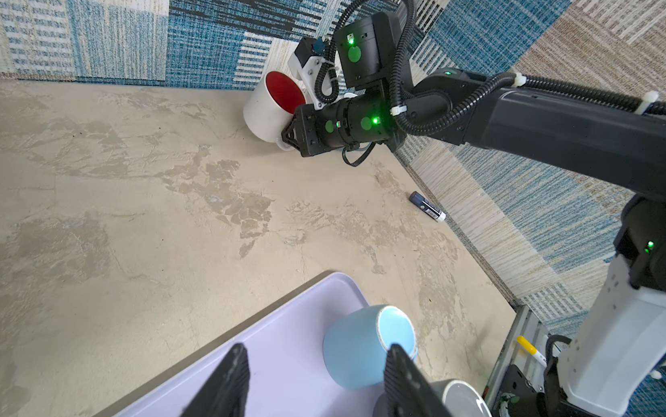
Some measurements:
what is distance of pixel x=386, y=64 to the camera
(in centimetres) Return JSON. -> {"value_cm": 30.0}
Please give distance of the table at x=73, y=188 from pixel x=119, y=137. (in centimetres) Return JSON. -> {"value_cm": 9.9}
